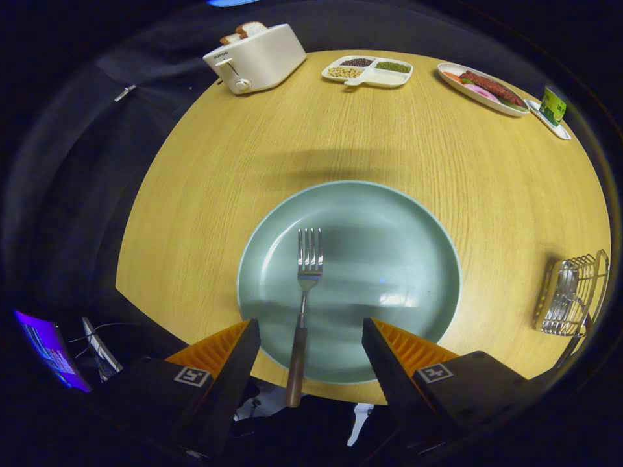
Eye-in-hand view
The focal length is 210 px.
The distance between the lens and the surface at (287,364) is sixteen centimetres.
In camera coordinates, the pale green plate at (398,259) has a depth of nineteen centimetres.
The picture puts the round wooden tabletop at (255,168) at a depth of twenty-seven centimetres.
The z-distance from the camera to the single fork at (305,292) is twenty centimetres.
